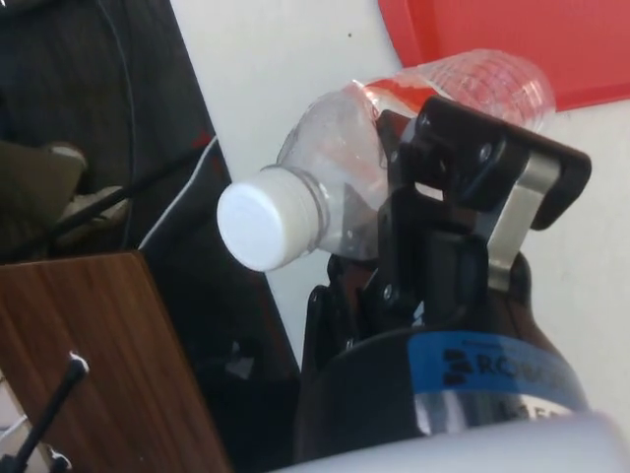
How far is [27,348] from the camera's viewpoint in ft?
3.157

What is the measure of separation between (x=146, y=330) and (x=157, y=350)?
3.4 centimetres

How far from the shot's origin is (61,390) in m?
0.902

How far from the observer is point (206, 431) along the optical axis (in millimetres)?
894

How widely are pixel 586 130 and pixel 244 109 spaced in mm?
304

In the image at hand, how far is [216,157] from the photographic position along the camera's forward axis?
5.099 feet

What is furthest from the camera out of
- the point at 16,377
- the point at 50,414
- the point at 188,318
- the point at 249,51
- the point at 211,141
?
the point at 188,318

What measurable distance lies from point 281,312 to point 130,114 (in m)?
0.851

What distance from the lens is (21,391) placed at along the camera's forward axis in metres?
1.026

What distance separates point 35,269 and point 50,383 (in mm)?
226

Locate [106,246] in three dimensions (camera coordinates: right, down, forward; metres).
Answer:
(-0.617, -0.001, 1.766)

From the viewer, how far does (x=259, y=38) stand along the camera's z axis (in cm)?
54.3

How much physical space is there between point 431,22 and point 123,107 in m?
1.296

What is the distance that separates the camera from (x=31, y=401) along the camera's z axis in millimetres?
1030

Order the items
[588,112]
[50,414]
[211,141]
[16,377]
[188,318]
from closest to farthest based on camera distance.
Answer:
[588,112], [50,414], [16,377], [211,141], [188,318]

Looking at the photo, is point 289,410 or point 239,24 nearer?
point 239,24

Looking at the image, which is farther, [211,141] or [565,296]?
[211,141]

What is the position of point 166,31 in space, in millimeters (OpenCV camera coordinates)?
(-357, -514, 1436)

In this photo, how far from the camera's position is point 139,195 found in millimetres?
1632

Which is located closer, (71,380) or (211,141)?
(71,380)

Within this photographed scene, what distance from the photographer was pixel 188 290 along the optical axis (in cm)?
183.8

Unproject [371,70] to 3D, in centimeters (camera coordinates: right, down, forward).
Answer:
(4.7, -15.2, 51.7)

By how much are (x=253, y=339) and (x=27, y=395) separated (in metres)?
0.865
